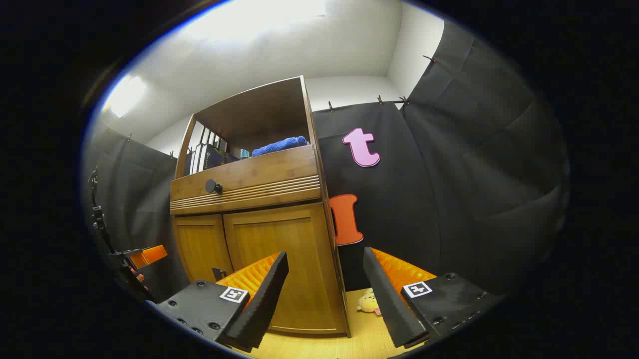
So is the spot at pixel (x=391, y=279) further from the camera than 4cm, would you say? Yes
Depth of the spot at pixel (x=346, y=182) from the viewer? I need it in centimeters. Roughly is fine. 99cm
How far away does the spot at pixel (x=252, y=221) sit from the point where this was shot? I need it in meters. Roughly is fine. 0.35m
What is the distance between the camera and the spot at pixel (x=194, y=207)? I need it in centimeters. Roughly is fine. 36cm
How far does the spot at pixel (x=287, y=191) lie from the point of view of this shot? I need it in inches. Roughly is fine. 14in
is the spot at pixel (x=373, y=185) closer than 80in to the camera Yes
